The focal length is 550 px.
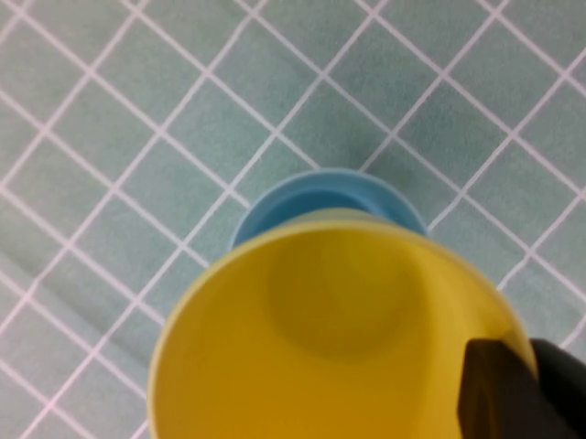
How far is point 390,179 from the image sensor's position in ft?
1.02

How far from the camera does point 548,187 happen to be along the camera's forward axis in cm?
31.0

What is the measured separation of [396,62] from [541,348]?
229mm

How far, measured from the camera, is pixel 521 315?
12.46 inches

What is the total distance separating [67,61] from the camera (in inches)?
12.18

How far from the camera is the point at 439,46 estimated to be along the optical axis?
1.002 ft

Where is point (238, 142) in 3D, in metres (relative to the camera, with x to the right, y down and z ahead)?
(-0.026, -0.047, 0.310)

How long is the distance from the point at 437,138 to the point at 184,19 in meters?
0.15

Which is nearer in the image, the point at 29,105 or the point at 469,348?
the point at 469,348

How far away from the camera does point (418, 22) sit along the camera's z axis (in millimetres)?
305

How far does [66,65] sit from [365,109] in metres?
0.17

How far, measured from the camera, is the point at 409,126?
1.013ft

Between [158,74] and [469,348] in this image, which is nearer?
[469,348]

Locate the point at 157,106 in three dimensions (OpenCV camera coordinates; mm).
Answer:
(-71, -67, 310)

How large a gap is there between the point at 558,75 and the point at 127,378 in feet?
0.97

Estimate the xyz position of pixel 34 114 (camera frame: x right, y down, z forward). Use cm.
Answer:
(-14.0, -6.2, 31.2)

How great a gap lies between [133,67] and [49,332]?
16.0cm

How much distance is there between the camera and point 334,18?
305 millimetres

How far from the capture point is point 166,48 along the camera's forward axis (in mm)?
308

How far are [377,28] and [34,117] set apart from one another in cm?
19.7
